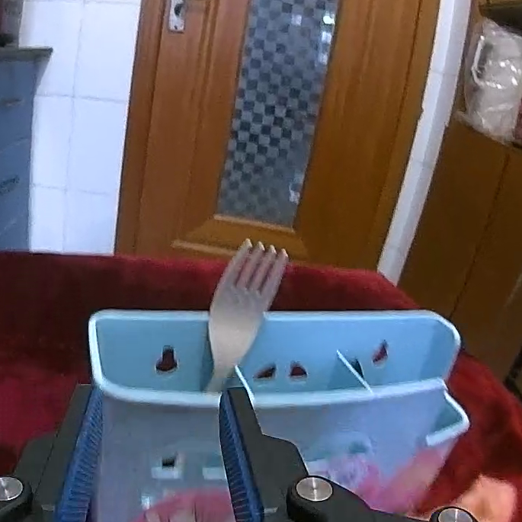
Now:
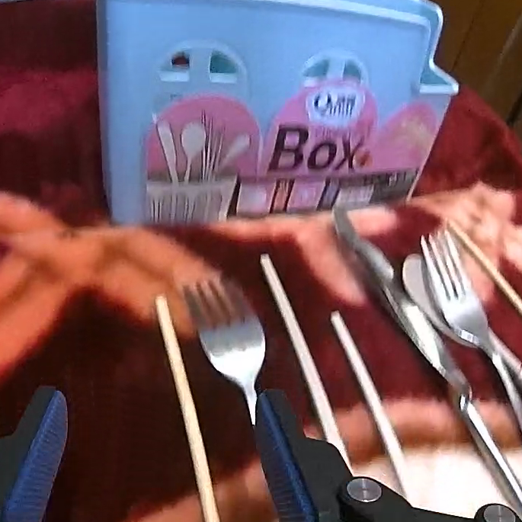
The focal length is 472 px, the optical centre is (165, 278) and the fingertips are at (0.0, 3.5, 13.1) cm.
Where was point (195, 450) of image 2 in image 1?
out of view
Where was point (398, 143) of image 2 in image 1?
[399, 490]
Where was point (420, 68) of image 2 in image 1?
[429, 424]
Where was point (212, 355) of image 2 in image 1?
out of view
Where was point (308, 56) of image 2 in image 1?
[309, 446]
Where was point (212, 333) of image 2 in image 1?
out of view
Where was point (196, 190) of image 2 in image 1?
out of view
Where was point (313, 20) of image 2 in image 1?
[317, 417]
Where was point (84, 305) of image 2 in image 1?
out of view
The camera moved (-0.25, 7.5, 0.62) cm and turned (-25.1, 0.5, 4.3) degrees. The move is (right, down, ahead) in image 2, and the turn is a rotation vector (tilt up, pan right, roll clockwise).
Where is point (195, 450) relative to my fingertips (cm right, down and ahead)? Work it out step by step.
Match in image 1: out of view, so can't triangulate
Estimated depth ≈ 15.2 cm
Right of the camera ≈ 1.0 cm
Down from the camera ≈ 5.8 cm
From the fingertips = (right, down, depth) − fingertips = (1.0, 5.8, 15.2) − (0.0, 3.5, 13.1) = (1.0, 2.3, 2.1) cm
Between the fingers? no
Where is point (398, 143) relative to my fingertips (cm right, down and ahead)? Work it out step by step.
Match in image 1: (399, 490)
Lens distortion: too large to triangulate
Estimated depth ≈ 22.1 cm
Right of the camera ≈ 12.4 cm
Down from the camera ≈ -7.1 cm
From the fingertips = (right, down, depth) − fingertips = (12.4, -7.1, 22.1) − (0.0, 3.5, 13.1) = (12.4, -10.6, 9.0) cm
Between the fingers? no
